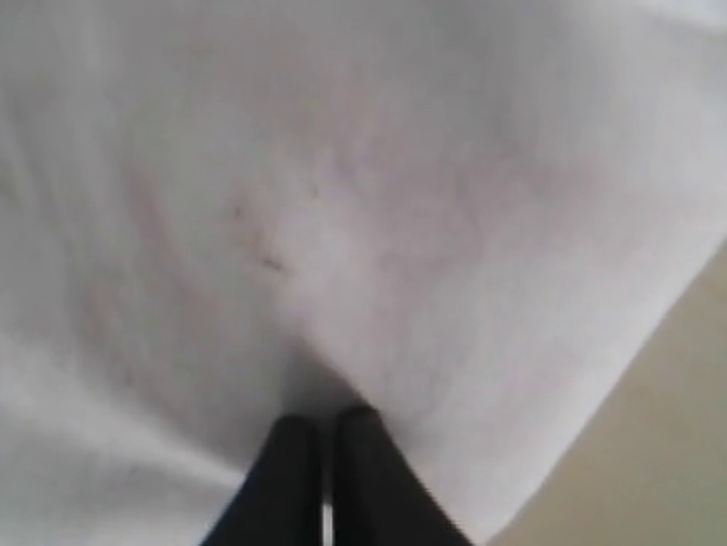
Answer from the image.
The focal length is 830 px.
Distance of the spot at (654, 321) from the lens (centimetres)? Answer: Approx. 14.3 cm.
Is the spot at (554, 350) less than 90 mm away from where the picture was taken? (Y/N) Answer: N.
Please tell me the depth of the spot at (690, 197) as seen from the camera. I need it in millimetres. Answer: Approx. 133 mm.
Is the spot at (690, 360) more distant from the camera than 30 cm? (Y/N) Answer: N.
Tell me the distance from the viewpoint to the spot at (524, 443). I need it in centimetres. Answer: Approx. 14.6 cm.
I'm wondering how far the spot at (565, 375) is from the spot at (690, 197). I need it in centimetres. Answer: Approx. 3.5 cm.
